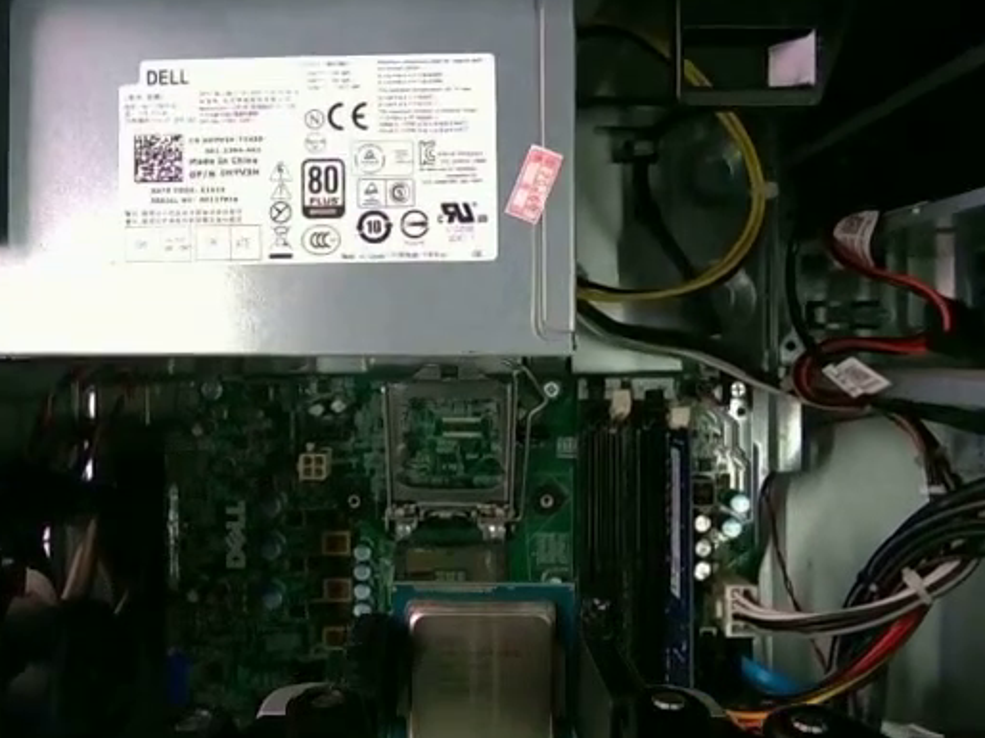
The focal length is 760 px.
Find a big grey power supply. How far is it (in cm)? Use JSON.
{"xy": [267, 161], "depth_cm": 15.6}
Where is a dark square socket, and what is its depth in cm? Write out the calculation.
Location: (451, 441)
Opposite edges: (450, 376), (450, 507)
Span in pixels = 507 − 376 = 131 px
True span ≈ 5.0 cm
Distance = focal length × true span / span in pixels = 760 × 5.0 / 131 = 29.0 cm
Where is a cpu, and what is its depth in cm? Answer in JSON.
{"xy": [481, 681], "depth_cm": 15.0}
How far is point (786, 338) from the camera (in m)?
0.298
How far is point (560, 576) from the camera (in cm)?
29.5
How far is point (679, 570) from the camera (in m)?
0.270
